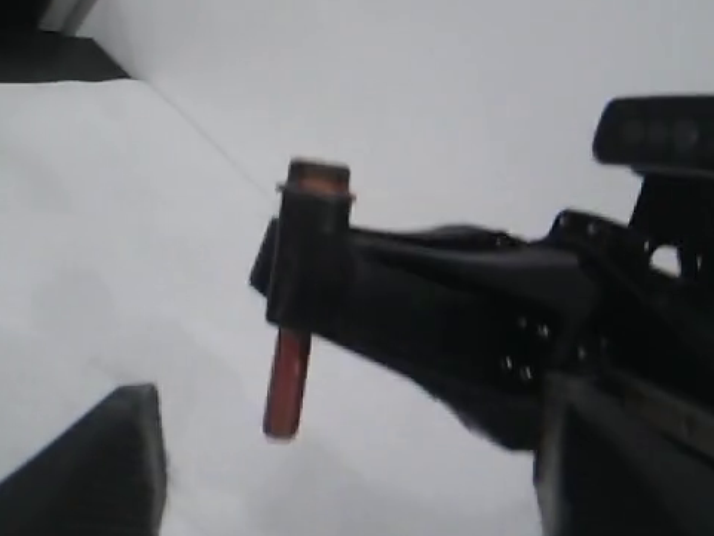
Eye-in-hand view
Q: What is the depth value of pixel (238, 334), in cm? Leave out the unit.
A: 57.0
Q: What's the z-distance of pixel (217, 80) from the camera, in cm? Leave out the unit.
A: 75.0
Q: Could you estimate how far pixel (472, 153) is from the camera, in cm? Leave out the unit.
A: 66.2
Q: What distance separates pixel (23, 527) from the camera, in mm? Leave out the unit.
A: 77
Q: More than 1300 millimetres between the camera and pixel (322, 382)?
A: No
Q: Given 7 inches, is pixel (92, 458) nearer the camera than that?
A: Yes
